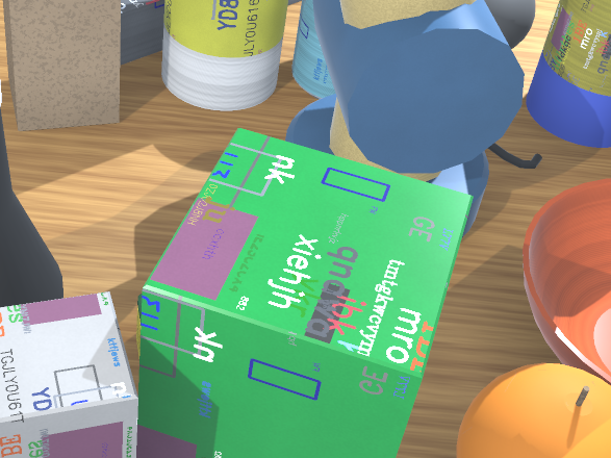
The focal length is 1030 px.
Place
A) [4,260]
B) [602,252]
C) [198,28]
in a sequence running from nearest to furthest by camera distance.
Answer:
1. [4,260]
2. [602,252]
3. [198,28]

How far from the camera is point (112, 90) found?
610 millimetres

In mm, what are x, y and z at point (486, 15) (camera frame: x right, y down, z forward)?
(88, -104, 508)

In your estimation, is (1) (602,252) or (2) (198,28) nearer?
(1) (602,252)

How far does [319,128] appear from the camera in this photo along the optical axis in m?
0.59

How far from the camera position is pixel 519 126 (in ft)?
2.24

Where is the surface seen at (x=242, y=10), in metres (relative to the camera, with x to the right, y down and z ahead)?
(-0.037, -0.127, 0.604)

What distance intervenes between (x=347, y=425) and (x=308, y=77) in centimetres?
41.5

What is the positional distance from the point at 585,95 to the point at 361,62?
21.6 centimetres

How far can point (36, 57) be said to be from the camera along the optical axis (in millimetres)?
579

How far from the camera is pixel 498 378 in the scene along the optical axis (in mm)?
449

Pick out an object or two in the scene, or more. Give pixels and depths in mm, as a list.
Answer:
- box (62, 46): 579 mm

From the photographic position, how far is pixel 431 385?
51.1 centimetres

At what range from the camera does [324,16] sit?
0.55 m

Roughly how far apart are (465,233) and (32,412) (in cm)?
38.0

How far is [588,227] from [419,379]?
340mm

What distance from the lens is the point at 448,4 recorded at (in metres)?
0.49
